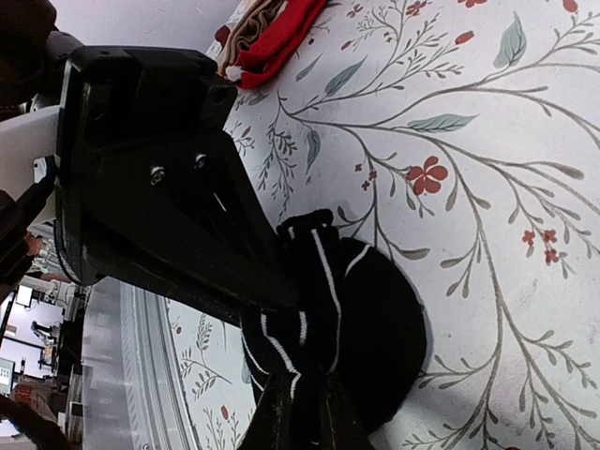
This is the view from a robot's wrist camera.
Seen from the camera, which is farther off, the surface at column 530, row 261 or the surface at column 214, row 298?
A) the surface at column 214, row 298
B) the surface at column 530, row 261
Answer:
A
Distance between the surface at column 201, row 397 and the surface at column 530, row 261 please
A) 17.8 cm
B) 31.2 cm
Answer:
A
Could you estimate how far the surface at column 488, row 380 is from the camera?
A) 6.7 cm
B) 3.1 cm
Answer:
A
Which one is less deep in the scene, the surface at column 201, row 397 or the surface at column 346, row 243?
A) the surface at column 346, row 243
B) the surface at column 201, row 397
Answer:
A
The surface at column 327, row 128 and the surface at column 448, row 391: which one is nearer to the camera?
A) the surface at column 327, row 128
B) the surface at column 448, row 391
Answer:
B
If I drew a straight line from the surface at column 327, row 128 to the surface at column 214, row 298, how long would it be?
A) 18.4 cm
B) 10.0 cm
C) 5.5 cm
D) 3.0 cm
Answer:
B
